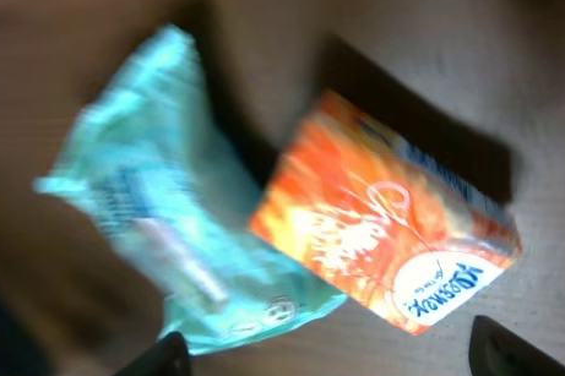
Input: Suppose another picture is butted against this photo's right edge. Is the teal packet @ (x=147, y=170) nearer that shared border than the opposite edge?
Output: no
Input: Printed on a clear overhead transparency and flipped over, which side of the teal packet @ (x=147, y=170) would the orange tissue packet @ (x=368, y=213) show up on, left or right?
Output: left
